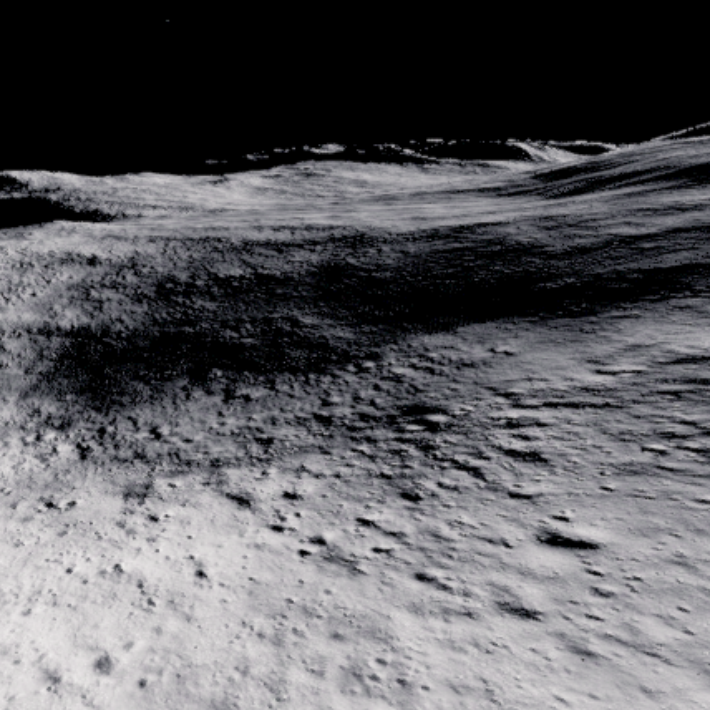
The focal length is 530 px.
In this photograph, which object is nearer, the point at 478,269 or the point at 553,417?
the point at 553,417

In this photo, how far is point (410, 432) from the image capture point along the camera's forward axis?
25.7 meters

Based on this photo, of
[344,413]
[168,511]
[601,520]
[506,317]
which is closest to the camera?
[601,520]

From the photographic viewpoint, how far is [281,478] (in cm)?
2307

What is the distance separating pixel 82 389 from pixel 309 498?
107 ft

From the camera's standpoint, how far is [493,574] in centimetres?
1357

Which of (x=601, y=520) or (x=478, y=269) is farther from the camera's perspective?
(x=478, y=269)

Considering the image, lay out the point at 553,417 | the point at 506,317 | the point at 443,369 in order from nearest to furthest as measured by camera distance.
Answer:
the point at 553,417
the point at 443,369
the point at 506,317

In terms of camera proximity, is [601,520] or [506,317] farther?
[506,317]

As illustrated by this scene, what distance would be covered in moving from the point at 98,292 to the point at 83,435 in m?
35.9

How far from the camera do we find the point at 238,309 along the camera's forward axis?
57.5 meters

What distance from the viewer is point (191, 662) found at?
11493 millimetres

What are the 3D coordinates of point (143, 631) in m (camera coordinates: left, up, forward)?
(5.05, -6.44, 12.85)

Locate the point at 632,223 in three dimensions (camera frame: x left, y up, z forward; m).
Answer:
(-30.58, 14.99, 61.05)

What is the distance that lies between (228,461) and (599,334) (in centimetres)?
2319

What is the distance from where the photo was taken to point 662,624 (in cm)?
1114

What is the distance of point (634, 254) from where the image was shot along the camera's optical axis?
48.4 metres

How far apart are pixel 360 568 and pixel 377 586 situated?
1.09m

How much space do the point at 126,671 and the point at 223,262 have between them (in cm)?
7014

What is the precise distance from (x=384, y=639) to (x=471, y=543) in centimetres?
438

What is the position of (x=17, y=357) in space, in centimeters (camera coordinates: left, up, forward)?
(3316, -21, 4936)

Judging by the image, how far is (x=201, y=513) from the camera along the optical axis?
20.6 meters

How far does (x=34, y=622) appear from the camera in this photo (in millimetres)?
13577
